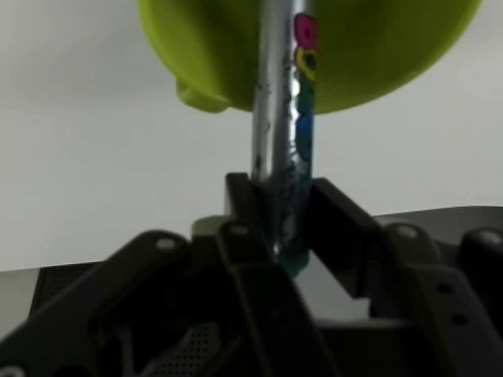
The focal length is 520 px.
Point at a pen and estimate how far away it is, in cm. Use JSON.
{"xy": [282, 82], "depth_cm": 14.9}
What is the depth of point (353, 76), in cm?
17.5
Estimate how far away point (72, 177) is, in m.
0.385
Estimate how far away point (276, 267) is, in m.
0.104
